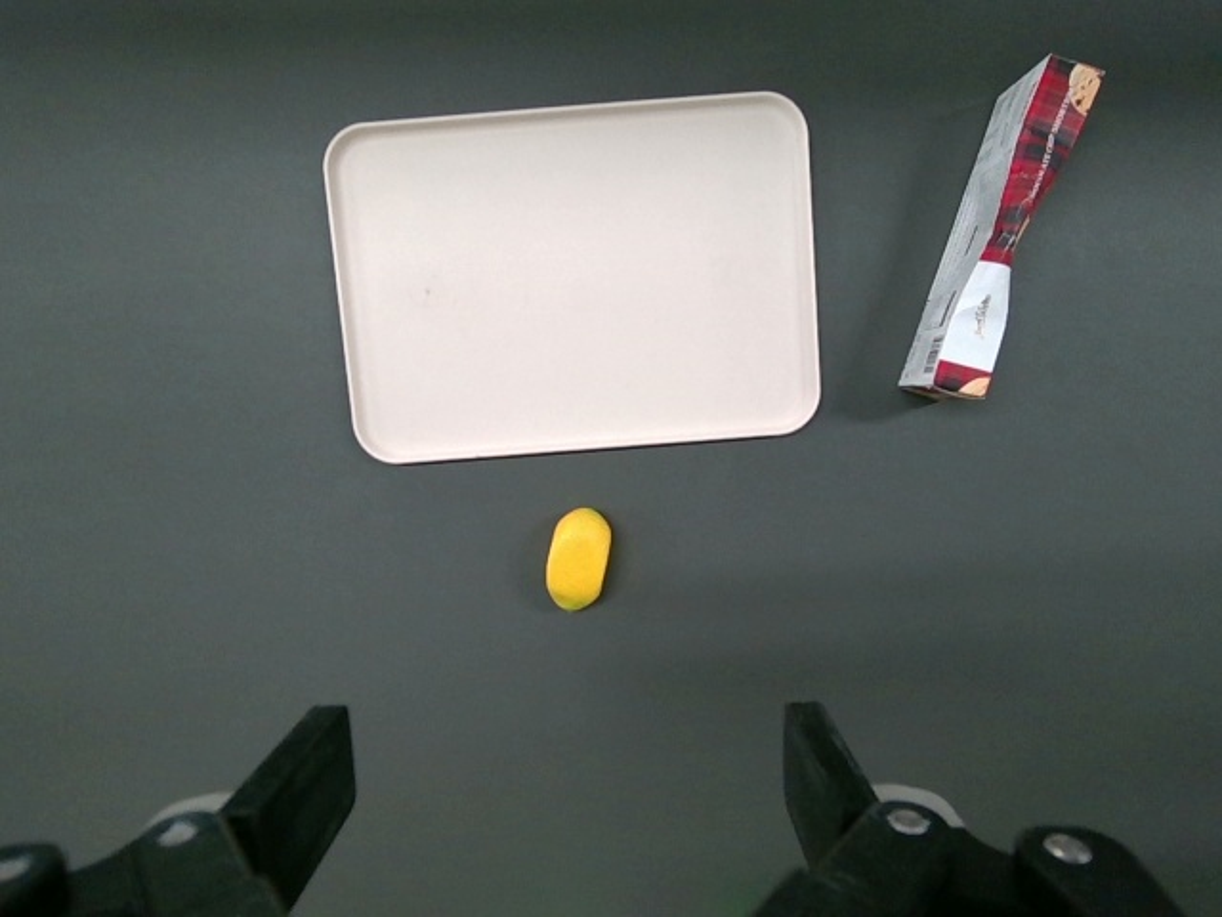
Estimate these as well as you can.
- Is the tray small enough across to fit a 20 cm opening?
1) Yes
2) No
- 2
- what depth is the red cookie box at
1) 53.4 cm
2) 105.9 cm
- 1
